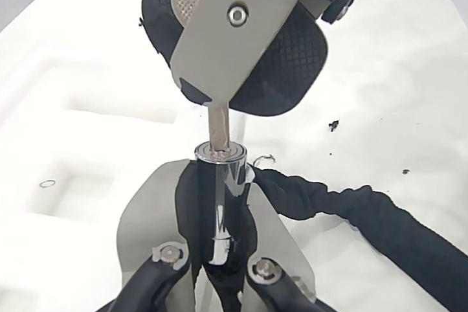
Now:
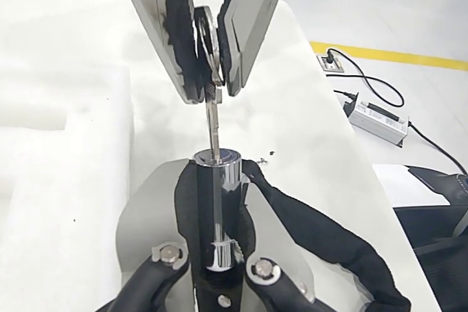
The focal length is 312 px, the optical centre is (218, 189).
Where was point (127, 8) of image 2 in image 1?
hidden
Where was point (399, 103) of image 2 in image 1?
out of view
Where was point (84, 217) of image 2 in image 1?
hidden
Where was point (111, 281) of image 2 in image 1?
hidden
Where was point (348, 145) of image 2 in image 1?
out of view
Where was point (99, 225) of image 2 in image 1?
hidden
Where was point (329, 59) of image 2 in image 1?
out of view
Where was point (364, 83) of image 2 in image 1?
out of view
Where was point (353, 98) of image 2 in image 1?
out of view
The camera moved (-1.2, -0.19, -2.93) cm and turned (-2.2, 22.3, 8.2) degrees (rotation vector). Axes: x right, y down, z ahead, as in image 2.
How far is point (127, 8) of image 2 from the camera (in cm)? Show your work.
In image 1: hidden, so can't triangulate
Estimated depth ≈ 41.5 cm
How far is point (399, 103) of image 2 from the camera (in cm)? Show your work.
In image 1: out of view, so can't triangulate
Estimated depth ≈ 152.4 cm
